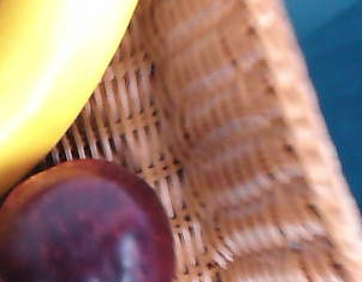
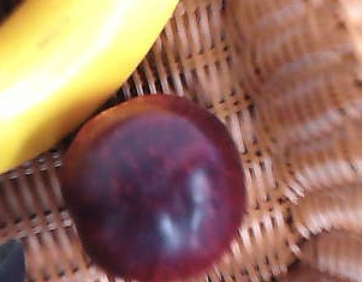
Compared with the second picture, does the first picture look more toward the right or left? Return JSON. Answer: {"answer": "right"}
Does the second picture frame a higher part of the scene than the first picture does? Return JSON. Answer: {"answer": "no"}
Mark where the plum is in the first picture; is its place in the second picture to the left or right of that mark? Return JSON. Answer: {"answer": "right"}
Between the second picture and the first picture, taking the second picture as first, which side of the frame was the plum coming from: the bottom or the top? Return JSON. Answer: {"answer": "the top"}
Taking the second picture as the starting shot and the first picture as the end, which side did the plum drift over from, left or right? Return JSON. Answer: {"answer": "right"}
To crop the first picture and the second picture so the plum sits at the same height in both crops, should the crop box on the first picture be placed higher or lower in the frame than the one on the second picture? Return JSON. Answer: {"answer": "lower"}
